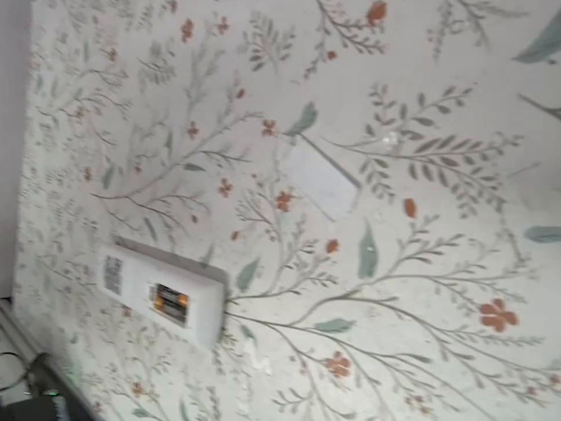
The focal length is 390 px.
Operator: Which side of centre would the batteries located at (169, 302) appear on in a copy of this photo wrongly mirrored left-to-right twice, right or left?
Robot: left
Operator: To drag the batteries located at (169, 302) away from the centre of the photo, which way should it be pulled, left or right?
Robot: left
